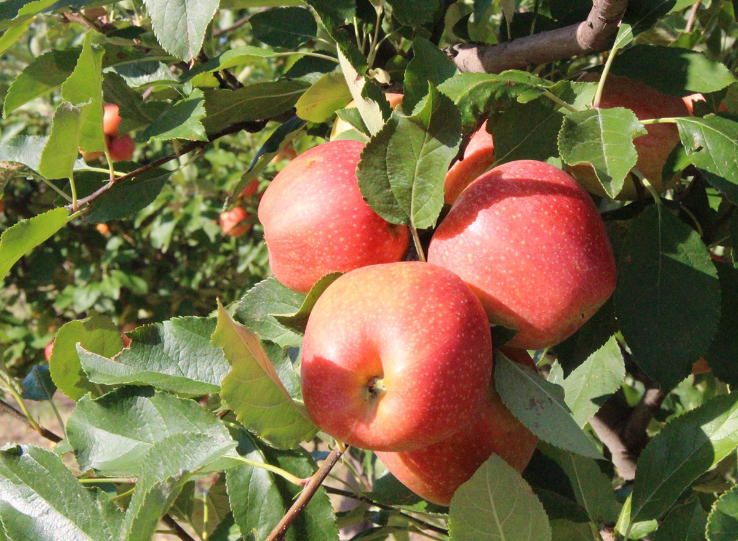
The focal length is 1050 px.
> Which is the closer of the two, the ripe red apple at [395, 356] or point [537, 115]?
The ripe red apple at [395, 356]
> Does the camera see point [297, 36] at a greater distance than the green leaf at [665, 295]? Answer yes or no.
Yes
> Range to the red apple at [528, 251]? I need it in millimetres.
416 mm
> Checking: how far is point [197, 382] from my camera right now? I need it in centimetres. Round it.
46 cm
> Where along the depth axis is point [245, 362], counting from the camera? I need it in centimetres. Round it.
40 cm
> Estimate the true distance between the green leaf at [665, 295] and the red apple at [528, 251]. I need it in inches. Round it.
3 in
